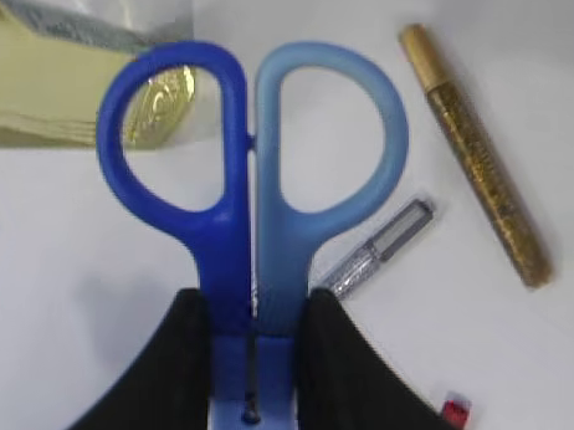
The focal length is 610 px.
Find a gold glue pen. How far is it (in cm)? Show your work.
Pixel: (462, 129)
Opposite edges: (410, 26), (543, 284)
Size in the image = sqrt((543 - 410)^2 + (284 - 26)^2) = 290 px
Physical size ≈ 13.0 cm
Depth = focal length * physical size / size in the image = 610 * 13.0 / 290 = 27.3 cm
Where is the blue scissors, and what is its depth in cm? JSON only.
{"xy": [252, 337], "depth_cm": 11.1}
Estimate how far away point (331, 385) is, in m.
0.083
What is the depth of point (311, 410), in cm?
9.9
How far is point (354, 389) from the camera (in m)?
0.081
